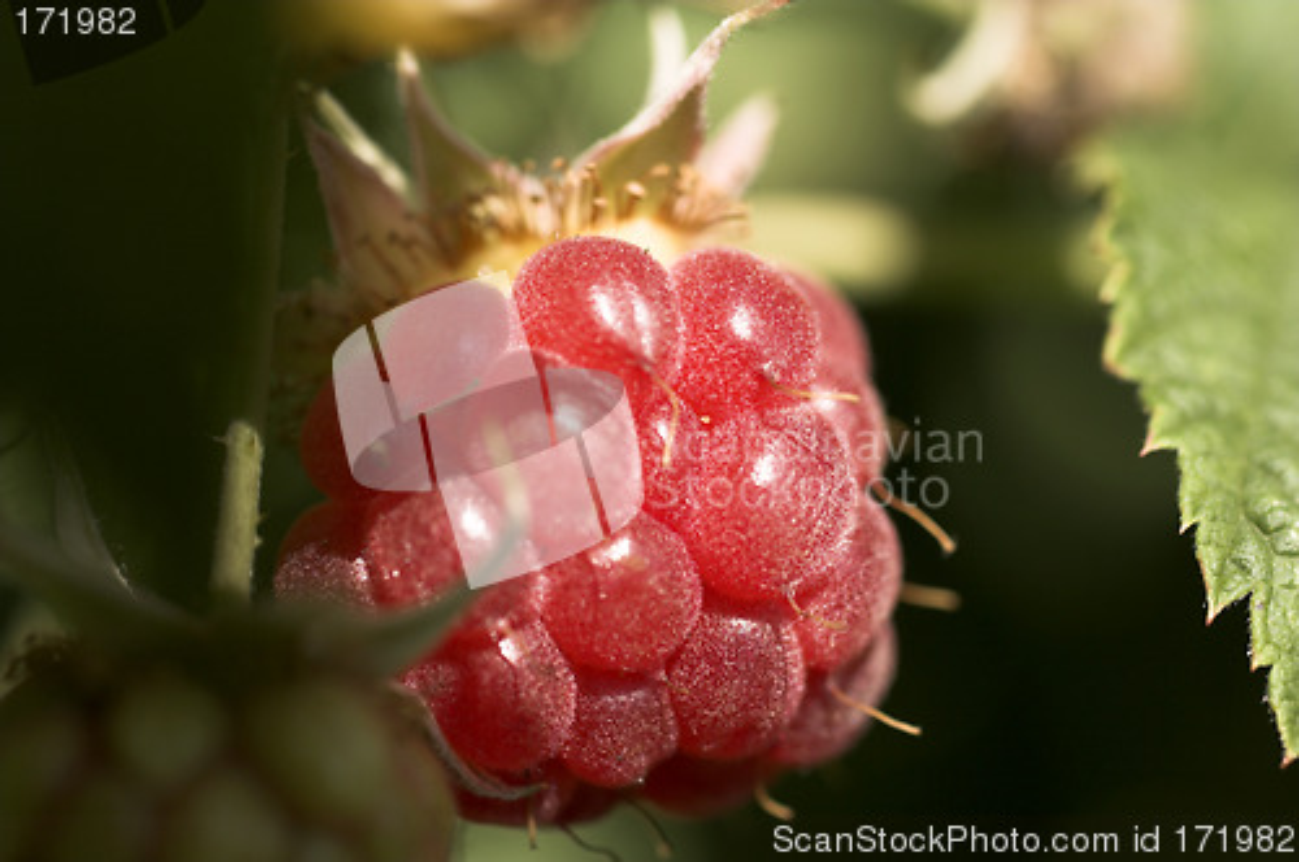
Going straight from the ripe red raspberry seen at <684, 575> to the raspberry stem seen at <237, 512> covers 0.5 inches.
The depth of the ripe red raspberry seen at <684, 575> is 2.8 inches.
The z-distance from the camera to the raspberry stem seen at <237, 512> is 2.7 inches.
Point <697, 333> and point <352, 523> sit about 0.5 inches from each other.
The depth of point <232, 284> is 3.1 inches.
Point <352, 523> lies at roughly 2.8 inches from the camera.
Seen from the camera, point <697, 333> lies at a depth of 2.9 inches.
